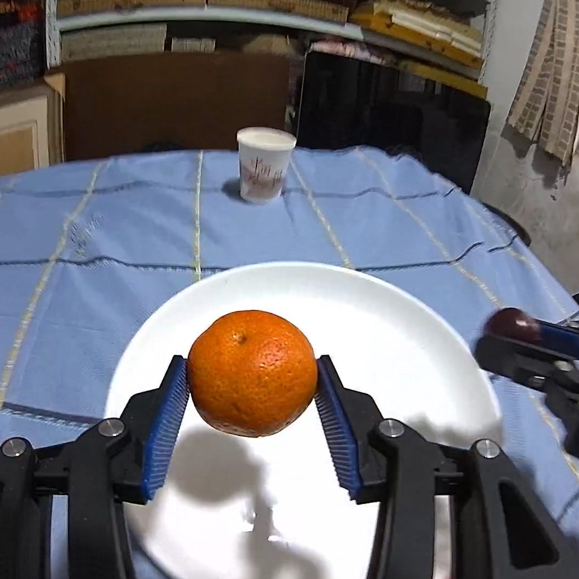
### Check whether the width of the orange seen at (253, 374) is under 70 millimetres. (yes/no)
yes

